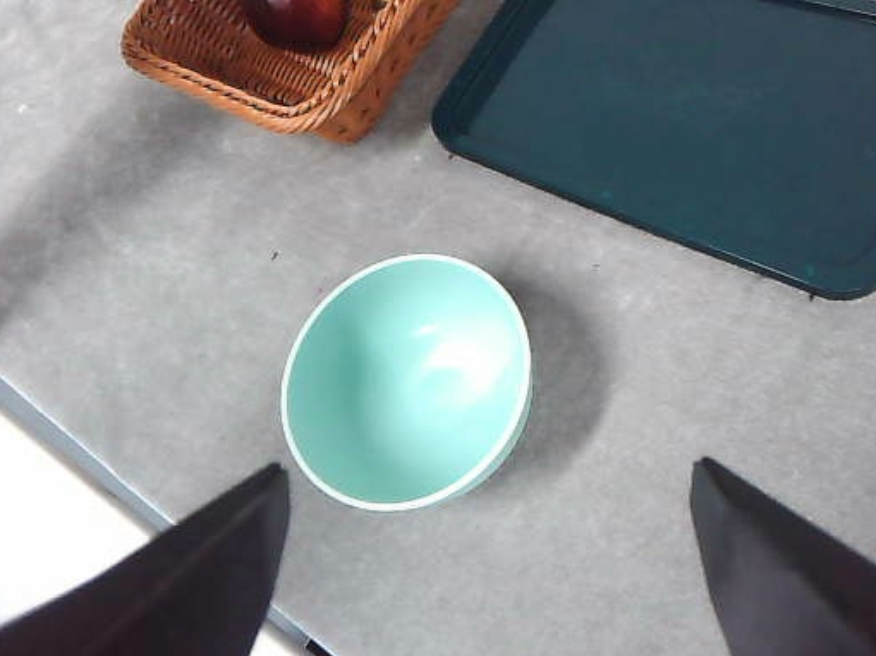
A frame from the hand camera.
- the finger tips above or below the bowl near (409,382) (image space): below
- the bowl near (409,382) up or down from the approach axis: down
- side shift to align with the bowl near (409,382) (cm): left 4
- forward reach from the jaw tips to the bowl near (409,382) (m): 0.25
